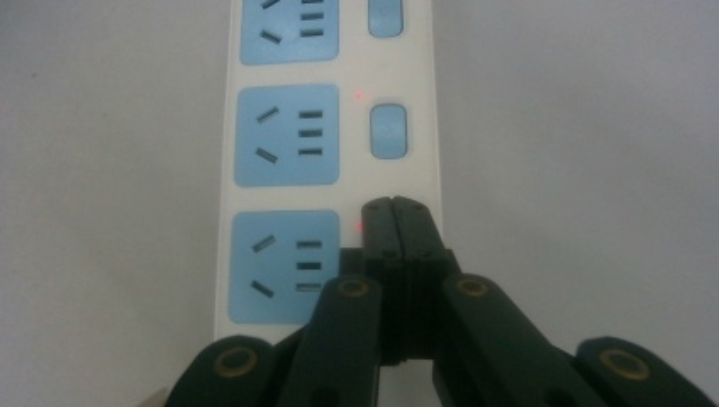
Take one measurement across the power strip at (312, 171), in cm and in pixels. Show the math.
True size ≈ 6.9 cm
Edges: (222, 171), (438, 171)
Apparent size = 438 − 222 = 216 px
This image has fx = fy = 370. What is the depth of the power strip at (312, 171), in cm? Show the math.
Distance from the camera = focal length × true size / apparent size = 370 × 6.9 / 216 = 11.8 cm
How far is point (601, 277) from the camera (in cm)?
13.2
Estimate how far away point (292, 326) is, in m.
0.11
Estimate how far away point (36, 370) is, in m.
0.14
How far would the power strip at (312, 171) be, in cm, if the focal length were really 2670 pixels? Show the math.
Distance from the camera = focal length × true size / apparent size = 2670 × 6.9 / 216 = 85.3 cm
